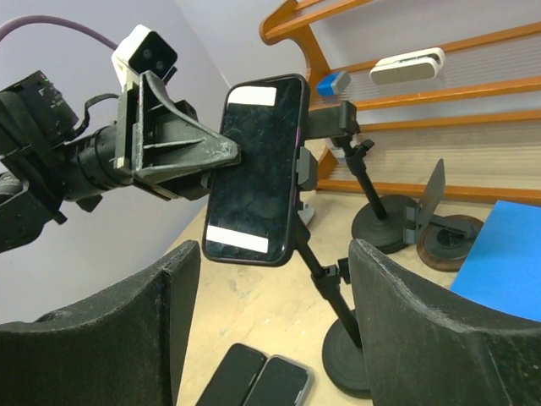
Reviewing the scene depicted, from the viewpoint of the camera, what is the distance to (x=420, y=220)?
46.1 centimetres

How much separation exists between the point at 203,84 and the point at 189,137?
720 millimetres

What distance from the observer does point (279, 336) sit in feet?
1.733

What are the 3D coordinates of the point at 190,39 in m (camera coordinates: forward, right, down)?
(0.930, -0.200, -0.411)

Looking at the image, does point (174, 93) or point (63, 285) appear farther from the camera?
point (174, 93)

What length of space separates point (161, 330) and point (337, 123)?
369mm

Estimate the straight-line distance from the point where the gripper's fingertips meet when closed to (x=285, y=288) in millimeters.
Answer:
457

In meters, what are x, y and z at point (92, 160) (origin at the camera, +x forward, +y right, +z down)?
(0.331, -0.159, -0.038)

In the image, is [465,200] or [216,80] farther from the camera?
[216,80]

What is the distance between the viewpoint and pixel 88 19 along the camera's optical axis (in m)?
0.769

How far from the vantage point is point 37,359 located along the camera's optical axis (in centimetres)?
5.0

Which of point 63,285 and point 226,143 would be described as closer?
point 226,143

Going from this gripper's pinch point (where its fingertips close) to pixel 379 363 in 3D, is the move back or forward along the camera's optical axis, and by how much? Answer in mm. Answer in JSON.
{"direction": "back", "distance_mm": 44}

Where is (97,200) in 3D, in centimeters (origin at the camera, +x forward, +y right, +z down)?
(38.6, -18.0, -0.2)

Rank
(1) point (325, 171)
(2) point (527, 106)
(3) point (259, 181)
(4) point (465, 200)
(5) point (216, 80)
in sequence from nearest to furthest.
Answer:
(3) point (259, 181)
(4) point (465, 200)
(2) point (527, 106)
(1) point (325, 171)
(5) point (216, 80)

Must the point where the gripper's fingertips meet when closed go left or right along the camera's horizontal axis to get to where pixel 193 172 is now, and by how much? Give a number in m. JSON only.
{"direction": "left", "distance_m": 0.062}

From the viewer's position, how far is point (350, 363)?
1.399 ft

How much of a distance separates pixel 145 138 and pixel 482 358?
11.47 inches

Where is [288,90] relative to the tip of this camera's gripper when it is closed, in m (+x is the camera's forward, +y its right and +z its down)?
(0.129, 0.012, -0.102)

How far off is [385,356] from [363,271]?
3.1 centimetres

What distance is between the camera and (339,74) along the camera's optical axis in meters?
0.633

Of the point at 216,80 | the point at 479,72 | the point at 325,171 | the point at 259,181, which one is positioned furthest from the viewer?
the point at 216,80

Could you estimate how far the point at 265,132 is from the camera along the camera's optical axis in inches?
11.04

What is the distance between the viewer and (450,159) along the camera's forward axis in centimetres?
59.5

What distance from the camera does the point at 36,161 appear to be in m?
0.334

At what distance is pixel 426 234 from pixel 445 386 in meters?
0.477

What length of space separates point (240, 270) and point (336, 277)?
364mm
